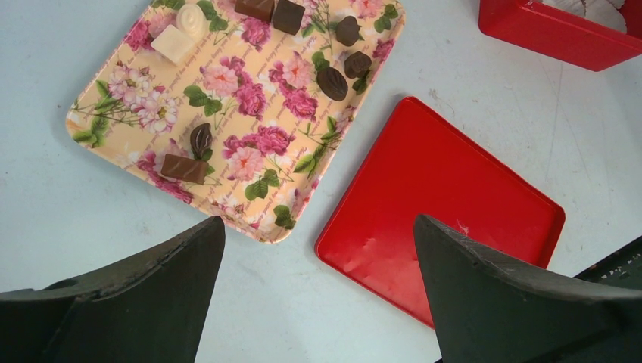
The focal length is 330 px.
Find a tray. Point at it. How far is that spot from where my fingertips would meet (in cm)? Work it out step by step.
Where the fingertips would meet: pixel (317, 221), depth ≈ 14.9 cm
Tray: pixel (114, 113), depth ≈ 28.7 cm
Forward = object depth − fingertip depth = 28.7 − 14.9 = 13.8 cm
Right of the fingertips ≈ -18.3 cm
Down from the fingertips ≈ -7.9 cm
Straight-line distance = √(forward² + right² + down²) = √(13.8² + (-18.3)² + (-7.9)²) = 24.2 cm
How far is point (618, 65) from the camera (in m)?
0.449
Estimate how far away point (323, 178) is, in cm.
33.0
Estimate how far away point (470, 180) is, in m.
0.368
